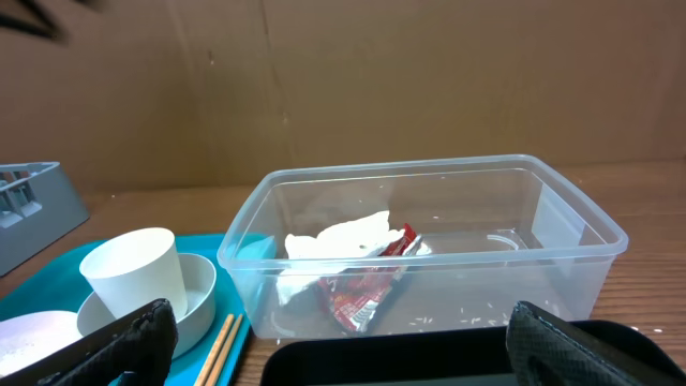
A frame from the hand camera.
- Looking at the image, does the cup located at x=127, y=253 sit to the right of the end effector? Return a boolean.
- false
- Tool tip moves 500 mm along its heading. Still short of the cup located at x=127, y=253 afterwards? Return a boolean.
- false
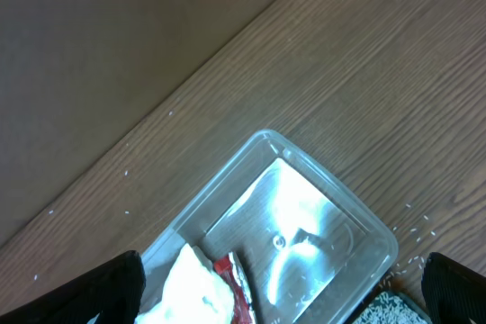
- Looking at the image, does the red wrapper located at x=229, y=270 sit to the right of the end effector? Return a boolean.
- false
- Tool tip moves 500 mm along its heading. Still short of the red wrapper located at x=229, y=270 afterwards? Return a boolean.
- false
